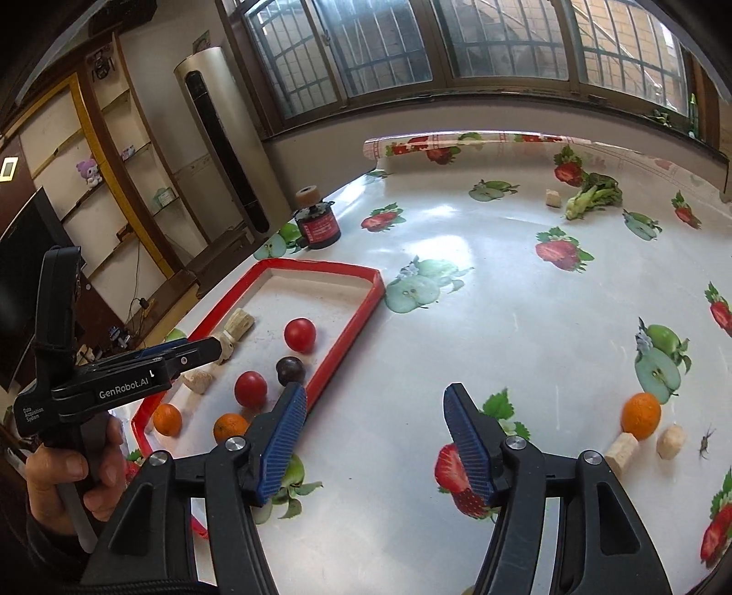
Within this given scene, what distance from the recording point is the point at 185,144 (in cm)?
143.0

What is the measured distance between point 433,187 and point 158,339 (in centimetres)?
175.4

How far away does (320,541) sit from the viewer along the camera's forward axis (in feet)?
0.489

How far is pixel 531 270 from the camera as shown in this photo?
10.58 inches

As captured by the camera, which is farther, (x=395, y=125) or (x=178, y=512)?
(x=395, y=125)

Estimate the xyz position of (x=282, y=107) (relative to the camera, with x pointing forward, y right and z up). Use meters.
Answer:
(1.621, -0.682, 1.566)

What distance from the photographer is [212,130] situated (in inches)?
51.68

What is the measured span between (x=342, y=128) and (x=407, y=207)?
1.343 m

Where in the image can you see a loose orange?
(641, 415)

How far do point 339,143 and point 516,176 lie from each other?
55.22 inches

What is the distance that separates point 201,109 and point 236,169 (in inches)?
20.74

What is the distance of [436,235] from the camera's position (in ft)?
1.175

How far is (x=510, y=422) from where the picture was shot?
0.576 feet

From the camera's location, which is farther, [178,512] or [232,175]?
[232,175]

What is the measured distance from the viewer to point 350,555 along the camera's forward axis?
13.8 cm

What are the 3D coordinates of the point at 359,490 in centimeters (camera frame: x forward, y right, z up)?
(17.2, -1.0, -12.4)

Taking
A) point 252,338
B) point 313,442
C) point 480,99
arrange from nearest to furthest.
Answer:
point 313,442 < point 252,338 < point 480,99

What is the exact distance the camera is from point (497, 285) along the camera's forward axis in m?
0.268
